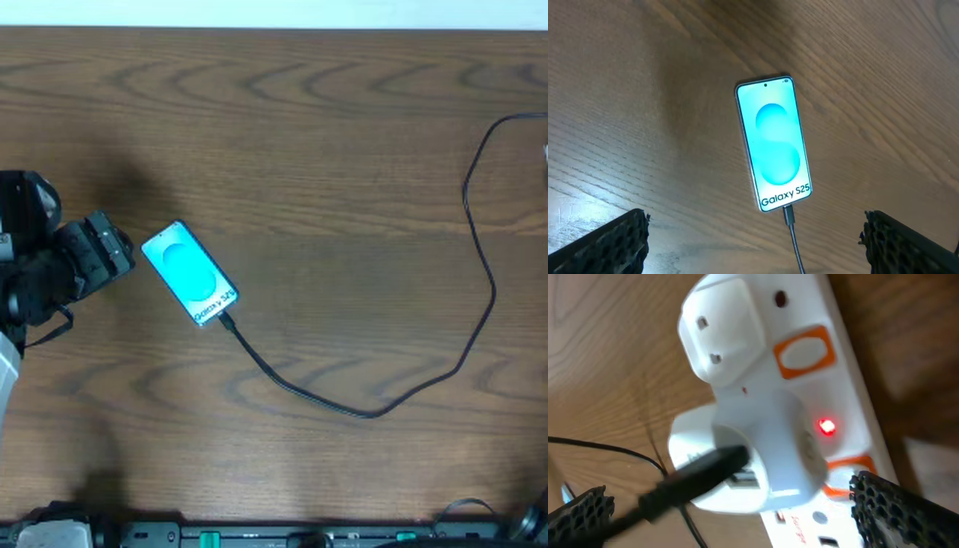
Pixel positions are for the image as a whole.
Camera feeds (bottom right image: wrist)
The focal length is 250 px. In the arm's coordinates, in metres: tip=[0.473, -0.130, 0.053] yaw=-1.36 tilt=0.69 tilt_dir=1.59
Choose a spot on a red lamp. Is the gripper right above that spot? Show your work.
Red lamp: pixel (826, 426)
Where the gripper would land: (727, 494)
Gap right in the picture ≈ 0.024 m
Gap up in the picture ≈ 0.026 m
Picture right, in the arm's axes = (cos(yaw), sin(yaw)) = (cos(-1.36), sin(-1.36)) = (0.209, -0.978)
Picture up, in the arm's axes = (-sin(yaw), cos(yaw)) = (0.978, 0.209)
Move = gap right * picture right + gap up * picture up = 0.024 * (0.209, -0.978) + 0.026 * (0.978, 0.209) = (0.030, -0.018) m
New position = tip + move = (0.473, -0.130) + (0.030, -0.018) = (0.503, -0.148) m
Length of the move = sqrt(0.030^2 + (-0.018)^2) = 0.035 m
Lined up (within 0.02 m)? 0.035 >= 0.02, so no
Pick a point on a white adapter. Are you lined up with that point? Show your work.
White adapter: pixel (761, 456)
Where the gripper would land: (727, 494)
Gap right in the picture ≈ 0.014 m
Gap up in the picture ≈ 0.023 m
Picture right, in the arm's axes = (cos(yaw), sin(yaw)) = (cos(-1.36), sin(-1.36)) = (0.209, -0.978)
Picture up, in the arm's axes = (-sin(yaw), cos(yaw)) = (0.978, 0.209)
Move = gap right * picture right + gap up * picture up = 0.014 * (0.209, -0.978) + 0.023 * (0.978, 0.209) = (0.025, -0.009) m
New position = tip + move = (0.473, -0.130) + (0.025, -0.009) = (0.498, -0.139) m
Length of the move = sqrt(0.025^2 + (-0.009)^2) = 0.027 m
Lined up (within 0.02 m)? 0.027 >= 0.02, so no
